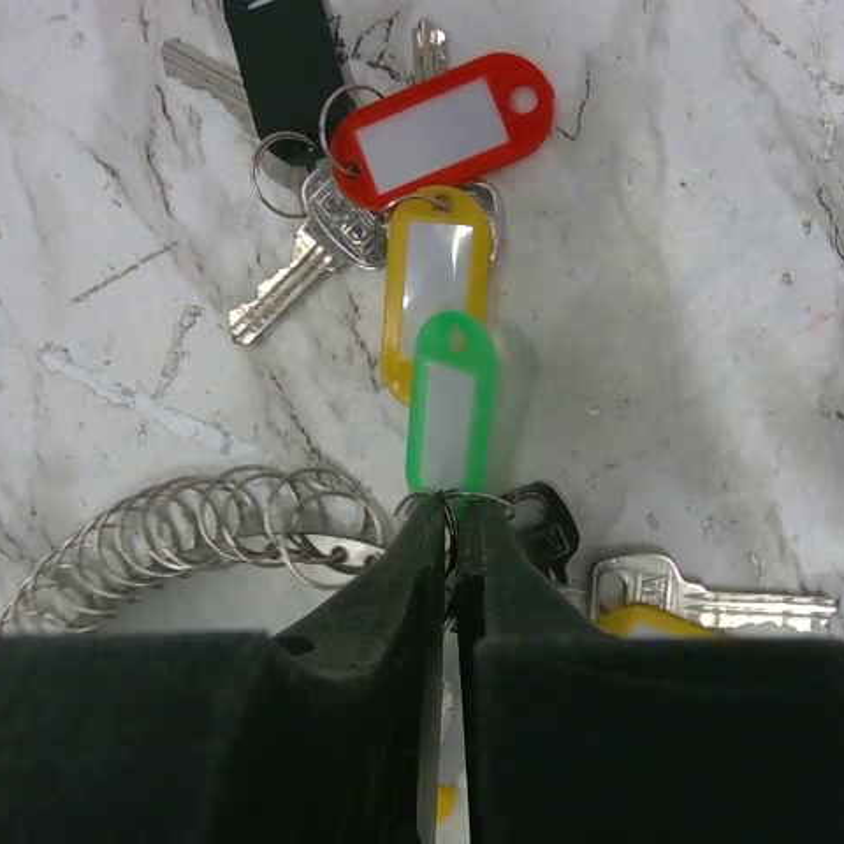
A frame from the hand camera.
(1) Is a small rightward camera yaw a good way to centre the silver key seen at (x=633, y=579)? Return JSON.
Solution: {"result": "yes"}
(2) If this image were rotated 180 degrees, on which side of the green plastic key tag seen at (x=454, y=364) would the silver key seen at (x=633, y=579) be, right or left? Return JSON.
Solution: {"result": "left"}
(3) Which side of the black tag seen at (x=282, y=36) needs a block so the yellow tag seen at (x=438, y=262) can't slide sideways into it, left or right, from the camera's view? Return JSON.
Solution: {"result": "right"}
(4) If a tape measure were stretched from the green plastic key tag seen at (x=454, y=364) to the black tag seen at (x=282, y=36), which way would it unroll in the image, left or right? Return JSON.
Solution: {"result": "left"}
